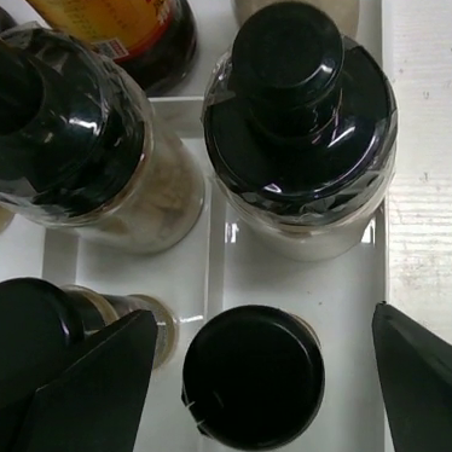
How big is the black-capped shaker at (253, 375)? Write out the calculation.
True size: about 4.1 cm
Endpoints: (249, 451), (257, 305)
Size in the image = sqrt((257 - 249)^2 + (451 - 305)^2) = 146 px
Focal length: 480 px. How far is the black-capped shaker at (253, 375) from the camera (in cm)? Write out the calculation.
Depth = focal length * true size / size in the image = 480 * 4.1 / 146 = 13.5 cm
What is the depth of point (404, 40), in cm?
25.7
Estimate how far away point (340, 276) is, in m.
0.240
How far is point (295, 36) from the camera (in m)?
0.104
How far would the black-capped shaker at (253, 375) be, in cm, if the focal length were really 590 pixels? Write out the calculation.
Depth = focal length * true size / size in the image = 590 * 4.1 / 146 = 16.6 cm
